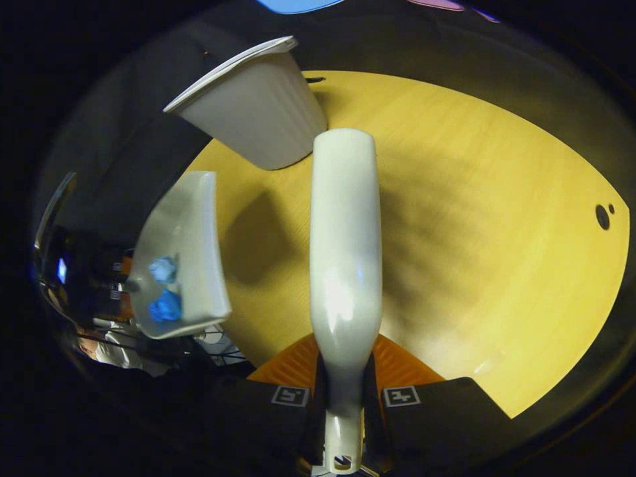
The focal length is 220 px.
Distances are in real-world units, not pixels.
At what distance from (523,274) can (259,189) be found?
1.531ft

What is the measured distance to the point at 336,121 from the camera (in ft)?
1.203

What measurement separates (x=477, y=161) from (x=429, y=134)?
0.099 m

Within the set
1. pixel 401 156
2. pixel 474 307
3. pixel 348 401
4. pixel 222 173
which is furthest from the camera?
pixel 222 173

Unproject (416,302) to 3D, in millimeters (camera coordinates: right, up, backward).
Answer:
(121, -91, -233)

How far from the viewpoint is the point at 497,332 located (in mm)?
173

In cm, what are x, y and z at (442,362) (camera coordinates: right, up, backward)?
(15.5, -18.3, -19.5)

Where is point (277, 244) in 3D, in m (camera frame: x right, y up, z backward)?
(-0.066, -0.010, -0.339)

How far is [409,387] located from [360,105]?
494 mm

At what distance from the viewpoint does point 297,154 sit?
36.1 cm

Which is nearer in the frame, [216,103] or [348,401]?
[348,401]

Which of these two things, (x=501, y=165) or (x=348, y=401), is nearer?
(x=348, y=401)

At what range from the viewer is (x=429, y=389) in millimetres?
54

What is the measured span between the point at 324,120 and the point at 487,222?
341 mm

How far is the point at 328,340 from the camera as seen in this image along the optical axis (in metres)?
0.089

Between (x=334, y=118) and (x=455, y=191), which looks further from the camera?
(x=334, y=118)

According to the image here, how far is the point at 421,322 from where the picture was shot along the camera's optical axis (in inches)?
8.80

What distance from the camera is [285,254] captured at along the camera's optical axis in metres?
0.327

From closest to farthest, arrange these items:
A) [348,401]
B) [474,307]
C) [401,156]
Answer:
[348,401] → [474,307] → [401,156]

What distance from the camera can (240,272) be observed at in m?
0.361

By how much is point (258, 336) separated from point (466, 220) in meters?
0.377

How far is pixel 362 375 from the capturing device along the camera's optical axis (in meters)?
0.089

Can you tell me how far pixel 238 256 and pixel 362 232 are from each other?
1.074 feet
